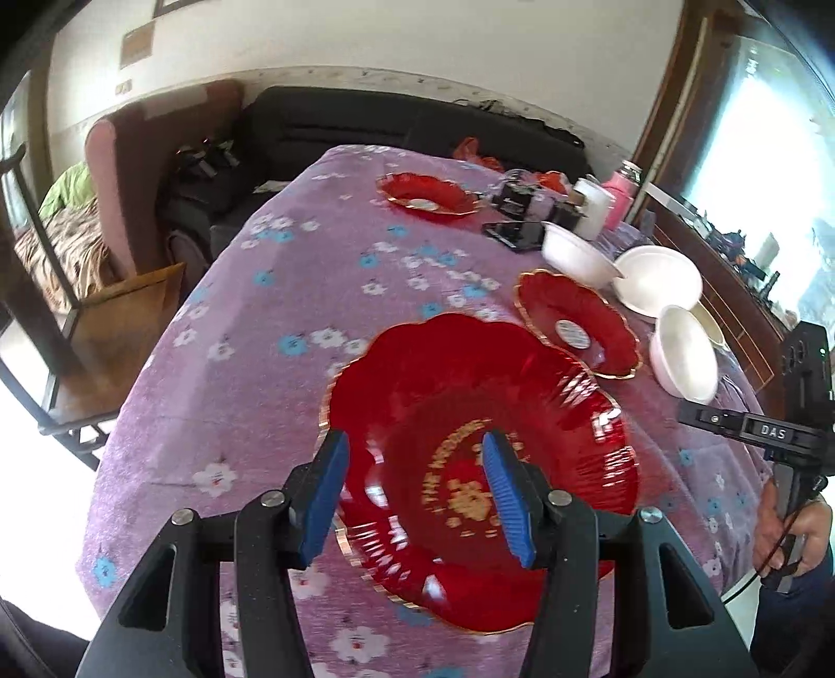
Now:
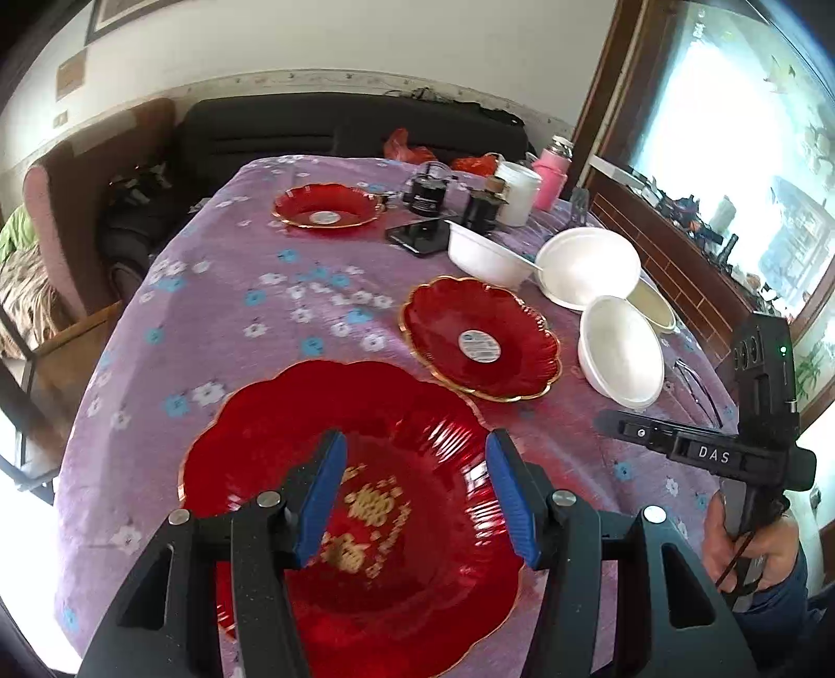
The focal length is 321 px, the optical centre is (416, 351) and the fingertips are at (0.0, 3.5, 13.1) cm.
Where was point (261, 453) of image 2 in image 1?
[398, 393]
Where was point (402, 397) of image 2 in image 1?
[531, 357]
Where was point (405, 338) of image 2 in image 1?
[521, 313]
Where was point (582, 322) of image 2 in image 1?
[657, 324]
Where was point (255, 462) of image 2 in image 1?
[393, 400]
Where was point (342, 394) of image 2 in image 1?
[479, 348]
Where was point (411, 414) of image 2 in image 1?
[534, 374]
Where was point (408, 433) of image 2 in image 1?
[531, 391]
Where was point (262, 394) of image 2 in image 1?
[409, 335]
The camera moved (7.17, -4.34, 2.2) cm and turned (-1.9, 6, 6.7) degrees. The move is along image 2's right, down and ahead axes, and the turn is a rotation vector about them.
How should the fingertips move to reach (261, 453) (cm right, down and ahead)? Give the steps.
In image 1: (398, 393)
Lens distortion: too large to triangulate
Depth ≈ 18.8 cm
Right of the camera ≈ -10.3 cm
Down from the camera ≈ 6.8 cm
From the fingertips = (right, down, depth) − fingertips = (-10.3, 6.8, 18.8) − (0.0, 3.5, 13.1) = (-10.3, 3.3, 5.7) cm
Between the fingers? no
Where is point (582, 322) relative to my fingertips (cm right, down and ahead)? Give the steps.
In image 1: (657, 324)
Lens distortion: too large to triangulate
Depth ≈ 29.8 cm
Right of the camera ≈ 17.0 cm
Down from the camera ≈ -3.0 cm
From the fingertips = (right, down, depth) − fingertips = (17.0, -3.0, 29.8) − (0.0, 3.5, 13.1) = (17.0, -6.5, 16.7) cm
Between the fingers? no
